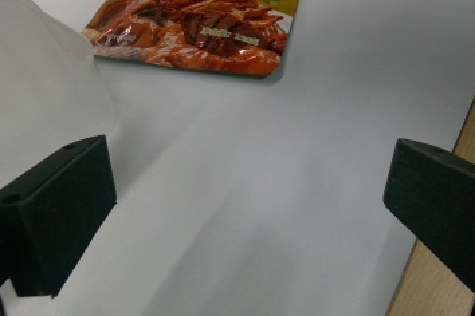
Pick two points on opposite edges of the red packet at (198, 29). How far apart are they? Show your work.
Actual size ≈ 16.4 cm
Edges: (88, 21), (288, 37)
Apparent size = sqrt((288 - 88)^2 + (37 - 21)^2) = 201 px
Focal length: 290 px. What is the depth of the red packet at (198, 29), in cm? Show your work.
Depth = focal length * actual size / apparent size = 290 * 16.4 / 201 = 23.7 cm
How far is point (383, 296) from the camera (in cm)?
12.0
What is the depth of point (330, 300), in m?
0.121
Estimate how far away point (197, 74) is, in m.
0.206
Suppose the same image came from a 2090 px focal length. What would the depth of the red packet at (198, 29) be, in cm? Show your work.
Depth = focal length * actual size / apparent size = 2090 * 16.4 / 201 = 170.5 cm
